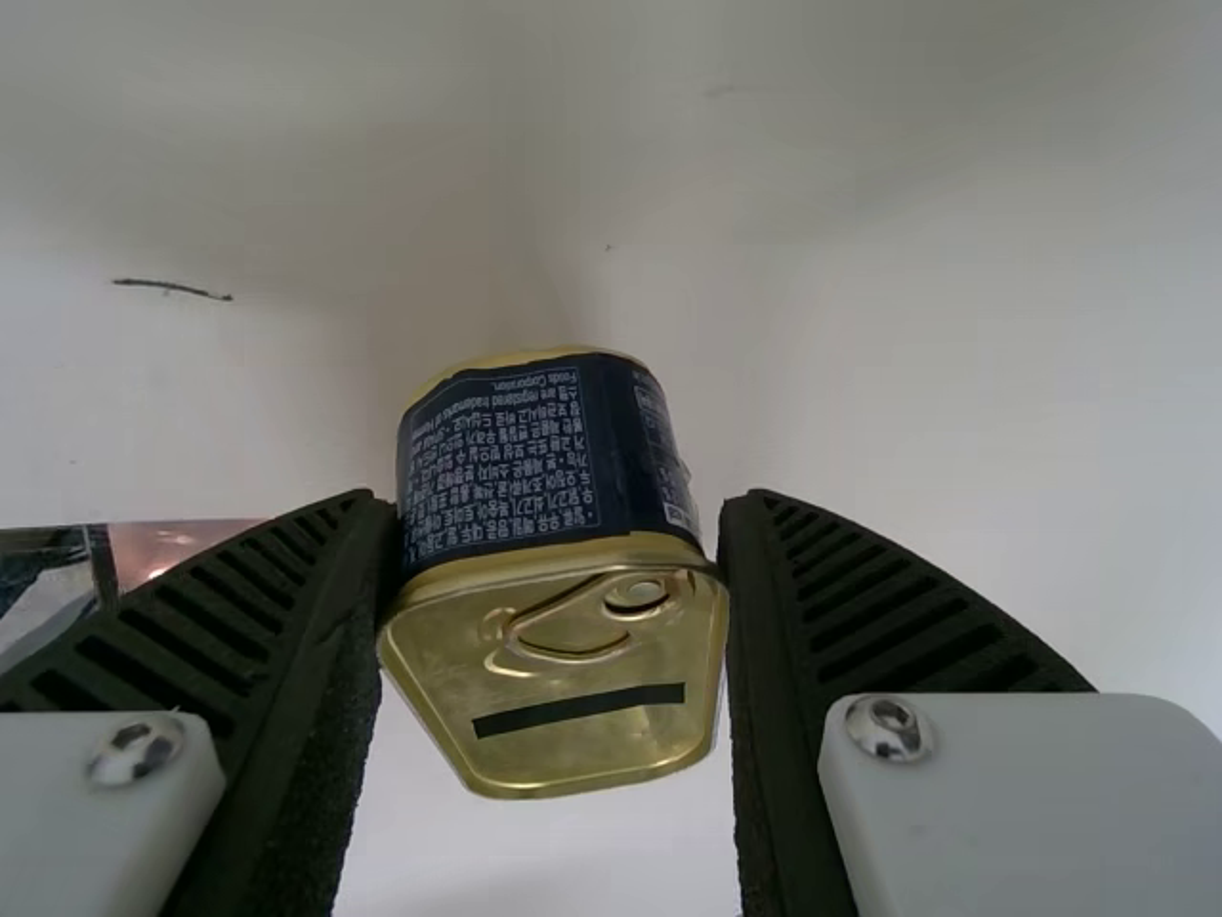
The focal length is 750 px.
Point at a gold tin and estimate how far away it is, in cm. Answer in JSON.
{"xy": [552, 667], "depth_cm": 12.2}
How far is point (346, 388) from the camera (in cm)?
17.4
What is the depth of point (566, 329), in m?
0.18
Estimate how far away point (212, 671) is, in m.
0.08
